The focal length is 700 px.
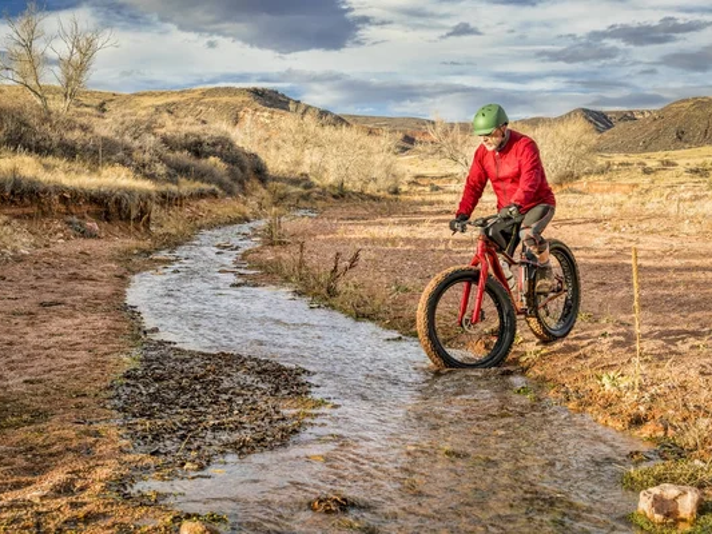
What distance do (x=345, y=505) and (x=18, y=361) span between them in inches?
181

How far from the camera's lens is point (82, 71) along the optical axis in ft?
145

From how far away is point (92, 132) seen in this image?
31703mm

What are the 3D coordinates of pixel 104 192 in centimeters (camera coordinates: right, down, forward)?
(-784, -231, 2167)

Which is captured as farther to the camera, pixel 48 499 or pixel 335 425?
pixel 335 425

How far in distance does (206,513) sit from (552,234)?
21598 millimetres

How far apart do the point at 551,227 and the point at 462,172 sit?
4356 cm

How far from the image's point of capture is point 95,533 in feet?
11.0

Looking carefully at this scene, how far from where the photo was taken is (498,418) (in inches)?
223

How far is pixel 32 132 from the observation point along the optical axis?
27273 mm

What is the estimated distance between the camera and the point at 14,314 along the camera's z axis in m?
9.34

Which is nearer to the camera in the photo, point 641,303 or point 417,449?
point 417,449

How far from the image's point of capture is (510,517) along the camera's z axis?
3.80m

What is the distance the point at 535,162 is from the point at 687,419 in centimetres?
282

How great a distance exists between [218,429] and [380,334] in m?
4.55

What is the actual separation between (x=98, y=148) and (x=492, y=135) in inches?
1052

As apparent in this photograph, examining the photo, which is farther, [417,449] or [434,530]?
[417,449]

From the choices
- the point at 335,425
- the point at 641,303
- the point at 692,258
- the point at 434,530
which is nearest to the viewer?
the point at 434,530

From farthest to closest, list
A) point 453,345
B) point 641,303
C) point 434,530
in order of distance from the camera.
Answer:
point 641,303, point 453,345, point 434,530

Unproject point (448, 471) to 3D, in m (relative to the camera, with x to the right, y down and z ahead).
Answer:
(0.59, 1.31, 4.46)

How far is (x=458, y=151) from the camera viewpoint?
63.2 m

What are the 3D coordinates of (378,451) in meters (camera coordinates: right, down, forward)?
(0.16, 1.28, 4.84)

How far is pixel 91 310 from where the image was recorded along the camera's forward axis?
33.4 ft
